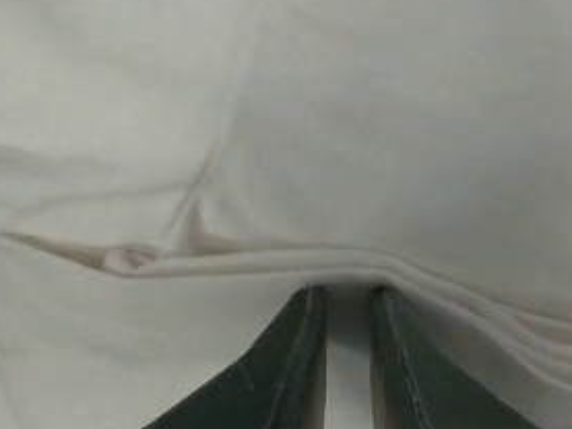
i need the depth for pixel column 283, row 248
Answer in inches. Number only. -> 5.7
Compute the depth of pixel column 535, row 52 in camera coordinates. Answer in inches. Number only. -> 4.5
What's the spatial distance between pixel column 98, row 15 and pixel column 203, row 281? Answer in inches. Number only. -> 1.9
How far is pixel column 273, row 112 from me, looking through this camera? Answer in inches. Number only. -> 5.3
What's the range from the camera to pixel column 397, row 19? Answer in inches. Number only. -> 4.7
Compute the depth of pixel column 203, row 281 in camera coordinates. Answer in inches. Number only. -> 5.8
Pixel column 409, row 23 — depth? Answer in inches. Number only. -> 4.7
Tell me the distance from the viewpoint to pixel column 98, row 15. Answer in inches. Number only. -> 5.4
